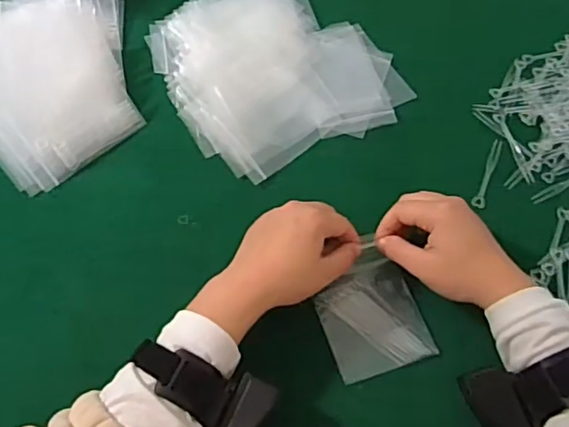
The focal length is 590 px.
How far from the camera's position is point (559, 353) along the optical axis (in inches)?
16.80

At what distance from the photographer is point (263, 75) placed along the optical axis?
2.030 ft

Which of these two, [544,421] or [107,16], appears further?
[107,16]

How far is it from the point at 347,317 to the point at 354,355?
3.3 cm

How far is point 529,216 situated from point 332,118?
208 millimetres

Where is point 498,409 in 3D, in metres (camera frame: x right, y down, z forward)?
(0.154, 0.141, 0.433)

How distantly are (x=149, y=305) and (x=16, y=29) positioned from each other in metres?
0.31

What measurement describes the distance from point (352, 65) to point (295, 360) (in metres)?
0.33

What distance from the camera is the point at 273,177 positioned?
565 millimetres

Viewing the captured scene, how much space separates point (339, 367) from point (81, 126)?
0.33 m

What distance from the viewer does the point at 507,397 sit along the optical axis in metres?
0.43

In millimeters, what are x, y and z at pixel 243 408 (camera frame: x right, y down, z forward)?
(-29, 137, 417)

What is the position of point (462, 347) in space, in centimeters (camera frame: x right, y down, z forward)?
(14.1, 10.7, 47.6)

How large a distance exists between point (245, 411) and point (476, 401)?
16.9cm

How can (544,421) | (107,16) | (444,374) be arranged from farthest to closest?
(107,16) > (444,374) > (544,421)

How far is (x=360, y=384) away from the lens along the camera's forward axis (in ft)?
1.55

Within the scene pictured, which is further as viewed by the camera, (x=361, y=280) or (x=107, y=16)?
(x=107, y=16)

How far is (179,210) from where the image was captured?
0.55 m

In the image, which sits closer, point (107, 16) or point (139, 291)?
point (139, 291)

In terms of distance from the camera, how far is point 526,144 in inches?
23.48

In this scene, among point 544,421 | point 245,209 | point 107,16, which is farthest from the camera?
point 107,16

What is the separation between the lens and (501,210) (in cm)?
55.8

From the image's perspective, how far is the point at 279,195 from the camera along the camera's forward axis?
55.5 cm
